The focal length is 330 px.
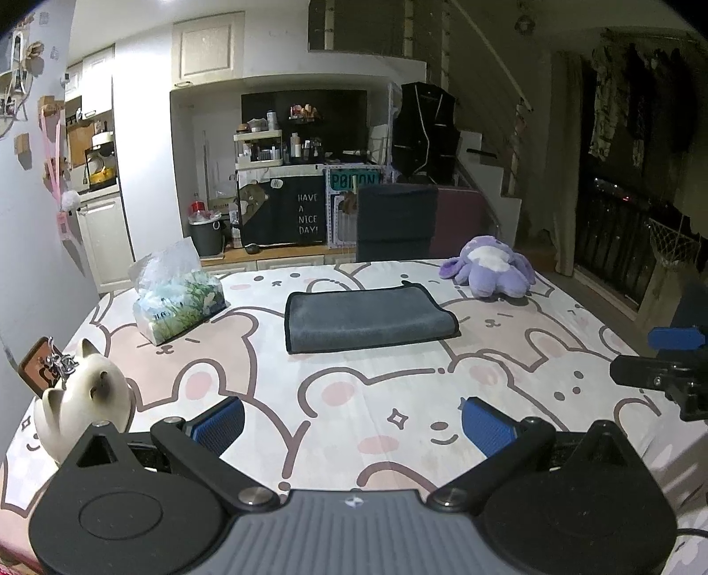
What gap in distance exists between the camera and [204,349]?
1.763ft

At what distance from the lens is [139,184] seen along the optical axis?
69.51 inches

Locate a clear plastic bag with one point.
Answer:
(176, 290)

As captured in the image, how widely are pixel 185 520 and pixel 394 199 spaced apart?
146.7 cm

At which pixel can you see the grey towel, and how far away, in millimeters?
(369, 316), 612 millimeters

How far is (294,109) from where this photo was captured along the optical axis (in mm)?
1877

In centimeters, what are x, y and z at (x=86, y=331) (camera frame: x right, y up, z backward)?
(-60.0, -1.9, -56.4)

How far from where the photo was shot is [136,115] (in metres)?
1.498

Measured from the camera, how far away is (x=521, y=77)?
6.818 feet

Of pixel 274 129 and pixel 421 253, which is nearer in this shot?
pixel 421 253

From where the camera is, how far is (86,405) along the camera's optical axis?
11.80 inches

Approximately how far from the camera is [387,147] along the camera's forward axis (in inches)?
79.58

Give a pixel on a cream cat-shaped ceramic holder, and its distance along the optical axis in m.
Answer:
(79, 405), 0.293 m

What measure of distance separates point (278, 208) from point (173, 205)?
29.51 inches

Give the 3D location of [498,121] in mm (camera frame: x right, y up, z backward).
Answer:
(1111, 1543, -2011)

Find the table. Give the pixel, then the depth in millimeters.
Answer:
(398, 398), 455 millimeters

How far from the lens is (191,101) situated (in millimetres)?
1861

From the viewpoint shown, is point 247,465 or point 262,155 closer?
point 247,465

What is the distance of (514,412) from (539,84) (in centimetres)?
328.6

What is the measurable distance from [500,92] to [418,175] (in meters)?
1.022

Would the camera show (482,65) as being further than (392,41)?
Yes
